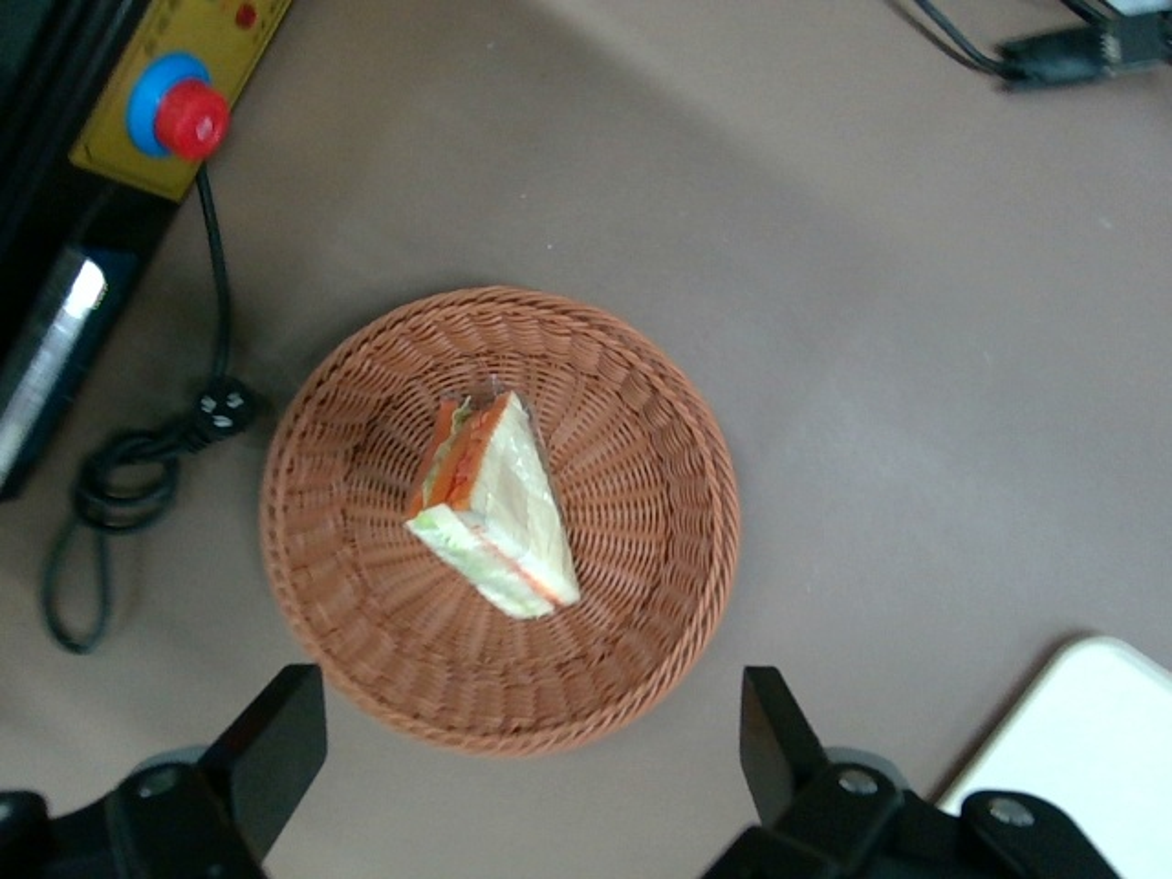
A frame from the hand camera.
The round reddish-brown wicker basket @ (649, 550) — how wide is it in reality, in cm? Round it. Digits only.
29
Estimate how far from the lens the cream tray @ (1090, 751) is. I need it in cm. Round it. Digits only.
51
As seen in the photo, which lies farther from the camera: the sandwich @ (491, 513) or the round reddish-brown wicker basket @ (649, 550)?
round reddish-brown wicker basket
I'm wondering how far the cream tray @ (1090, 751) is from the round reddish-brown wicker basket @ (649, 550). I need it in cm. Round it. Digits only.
36
